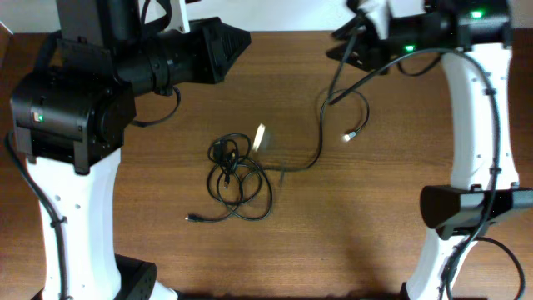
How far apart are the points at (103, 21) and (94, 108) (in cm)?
7.5
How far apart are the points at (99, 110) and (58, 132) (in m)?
0.036
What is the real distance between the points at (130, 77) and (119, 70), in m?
0.012
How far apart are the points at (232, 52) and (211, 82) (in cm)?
7.3
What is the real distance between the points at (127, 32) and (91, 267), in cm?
22.5
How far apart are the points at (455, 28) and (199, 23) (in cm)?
30.9
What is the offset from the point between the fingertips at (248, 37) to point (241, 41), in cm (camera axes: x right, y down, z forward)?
-0.8, 0.7, -0.9
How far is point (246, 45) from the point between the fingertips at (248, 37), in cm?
1.5
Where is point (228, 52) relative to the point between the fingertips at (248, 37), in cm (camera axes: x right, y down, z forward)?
-2.4, 2.2, -1.4
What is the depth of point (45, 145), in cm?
31.2
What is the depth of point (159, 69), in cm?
38.6
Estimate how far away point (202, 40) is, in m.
0.397
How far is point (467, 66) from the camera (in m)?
0.462
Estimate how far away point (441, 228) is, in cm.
53.4
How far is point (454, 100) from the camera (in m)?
0.498
